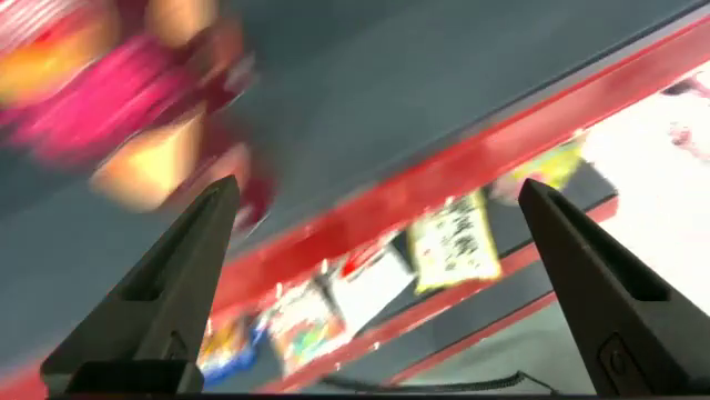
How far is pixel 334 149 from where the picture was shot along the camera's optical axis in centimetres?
26.1

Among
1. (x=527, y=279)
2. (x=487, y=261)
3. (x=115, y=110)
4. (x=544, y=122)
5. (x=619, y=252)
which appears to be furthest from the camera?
(x=527, y=279)

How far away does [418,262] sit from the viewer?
61.4 centimetres

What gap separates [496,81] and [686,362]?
220mm

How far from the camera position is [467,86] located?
0.26 meters

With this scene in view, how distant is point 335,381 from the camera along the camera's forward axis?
94.3 centimetres

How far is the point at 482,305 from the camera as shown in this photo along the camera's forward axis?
959mm

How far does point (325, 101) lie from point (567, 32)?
0.18m

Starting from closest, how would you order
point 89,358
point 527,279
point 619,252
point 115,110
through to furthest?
1. point 89,358
2. point 619,252
3. point 115,110
4. point 527,279

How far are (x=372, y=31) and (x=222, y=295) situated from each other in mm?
245

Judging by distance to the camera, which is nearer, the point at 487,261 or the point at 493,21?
the point at 493,21

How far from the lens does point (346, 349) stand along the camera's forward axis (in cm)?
61.2

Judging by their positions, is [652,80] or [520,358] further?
[520,358]

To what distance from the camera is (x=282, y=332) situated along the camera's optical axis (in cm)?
61.6

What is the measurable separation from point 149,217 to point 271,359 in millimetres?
421

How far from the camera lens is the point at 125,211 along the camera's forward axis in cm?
28.8

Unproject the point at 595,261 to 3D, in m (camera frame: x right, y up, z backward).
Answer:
(0.059, -0.013, -0.089)

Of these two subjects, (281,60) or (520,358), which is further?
(520,358)

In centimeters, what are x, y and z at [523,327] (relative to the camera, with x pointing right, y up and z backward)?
(47.3, -33.5, -102.0)

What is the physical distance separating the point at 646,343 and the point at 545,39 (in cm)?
24.7

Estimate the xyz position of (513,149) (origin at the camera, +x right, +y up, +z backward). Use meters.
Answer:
(0.111, 0.041, -0.254)

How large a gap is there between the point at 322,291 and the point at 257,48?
0.41 meters

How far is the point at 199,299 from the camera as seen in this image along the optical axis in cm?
9.1
